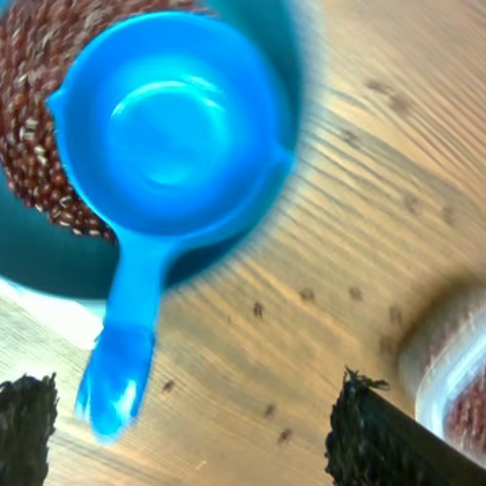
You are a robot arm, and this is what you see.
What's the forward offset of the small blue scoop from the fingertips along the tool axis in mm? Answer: 146 millimeters
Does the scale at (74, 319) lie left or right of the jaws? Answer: left
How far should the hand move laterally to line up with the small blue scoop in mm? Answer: 17 millimeters left
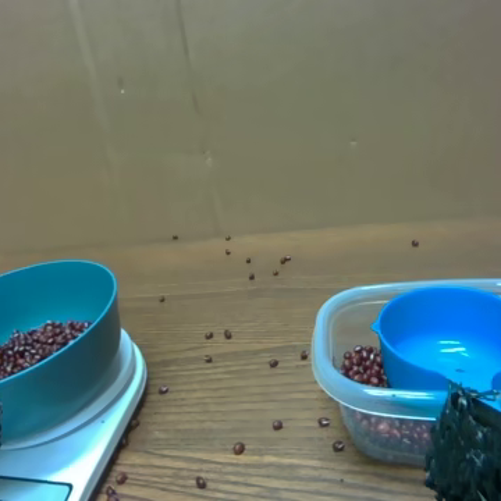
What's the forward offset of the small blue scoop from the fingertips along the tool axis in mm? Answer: 186 millimeters
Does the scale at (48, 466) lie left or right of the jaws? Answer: left
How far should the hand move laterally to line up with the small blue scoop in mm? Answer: 162 millimeters right
